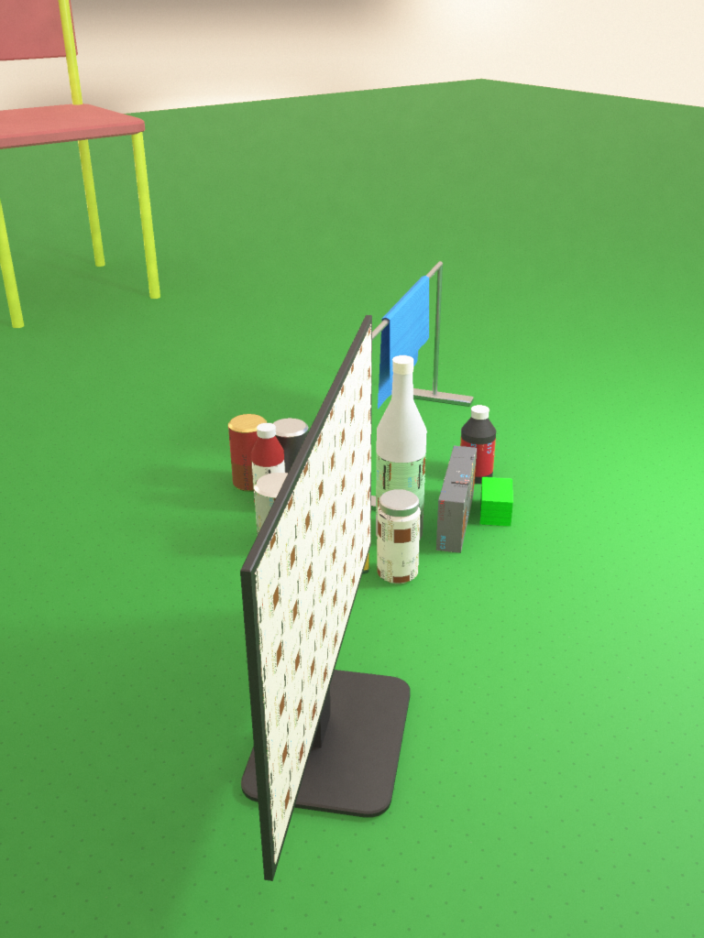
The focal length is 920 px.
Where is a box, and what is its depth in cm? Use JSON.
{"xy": [456, 499], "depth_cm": 140.2}
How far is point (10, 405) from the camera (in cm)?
192.6
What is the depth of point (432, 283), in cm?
263.1
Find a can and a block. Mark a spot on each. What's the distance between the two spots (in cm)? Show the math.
Can: at (243, 449), depth ≈ 156.5 cm
Block: at (496, 501), depth ≈ 148.6 cm
Difference across the image ≈ 42.6 cm
Depth difference = 156.5 − 148.6 = 7.9 cm
Distance = √(difference across the image² + depth difference²) = √(42.6² + 7.9²) = 43.3 cm
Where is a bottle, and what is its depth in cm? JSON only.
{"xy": [401, 441], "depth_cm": 136.8}
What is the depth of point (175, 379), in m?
2.039
